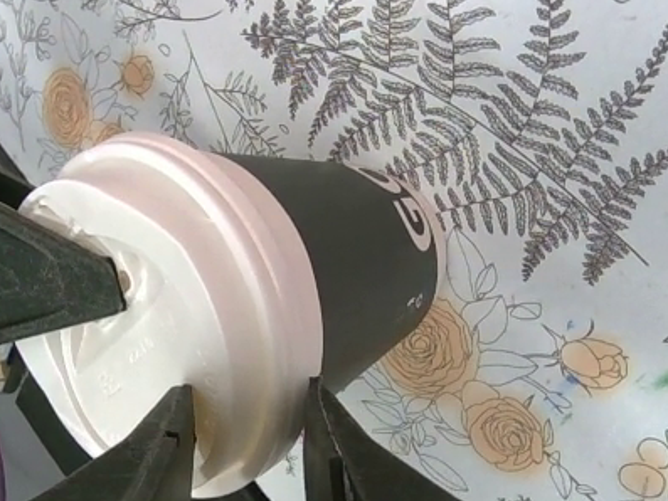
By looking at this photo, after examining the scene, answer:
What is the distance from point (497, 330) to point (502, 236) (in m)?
0.031

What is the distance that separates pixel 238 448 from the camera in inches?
5.61

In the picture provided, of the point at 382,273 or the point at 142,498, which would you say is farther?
the point at 382,273

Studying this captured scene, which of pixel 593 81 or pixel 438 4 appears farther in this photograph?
pixel 438 4

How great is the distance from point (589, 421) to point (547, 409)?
1.3cm

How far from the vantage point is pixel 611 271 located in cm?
20.5

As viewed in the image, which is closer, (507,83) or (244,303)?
(244,303)

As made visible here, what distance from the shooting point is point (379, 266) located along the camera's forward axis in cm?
19.4

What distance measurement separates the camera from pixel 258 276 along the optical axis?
140 millimetres

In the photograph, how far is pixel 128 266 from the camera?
147mm

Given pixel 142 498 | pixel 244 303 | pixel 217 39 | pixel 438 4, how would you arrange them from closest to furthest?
pixel 142 498 < pixel 244 303 < pixel 438 4 < pixel 217 39

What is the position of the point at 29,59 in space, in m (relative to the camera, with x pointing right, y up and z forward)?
(-0.158, 0.100, 0.338)

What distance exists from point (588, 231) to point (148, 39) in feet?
0.645

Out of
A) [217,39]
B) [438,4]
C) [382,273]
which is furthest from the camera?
[217,39]

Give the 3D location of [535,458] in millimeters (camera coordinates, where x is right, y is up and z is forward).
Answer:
(68, -70, 225)

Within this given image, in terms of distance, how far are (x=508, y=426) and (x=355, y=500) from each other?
160mm

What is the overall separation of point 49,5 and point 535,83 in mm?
239

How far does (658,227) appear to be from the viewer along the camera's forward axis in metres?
0.197

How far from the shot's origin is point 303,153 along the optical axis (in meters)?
0.256

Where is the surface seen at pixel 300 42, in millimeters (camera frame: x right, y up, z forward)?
(-13, 75, 250)

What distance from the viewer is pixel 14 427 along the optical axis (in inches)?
16.43

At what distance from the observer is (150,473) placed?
0.089 meters

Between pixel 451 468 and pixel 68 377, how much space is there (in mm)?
144
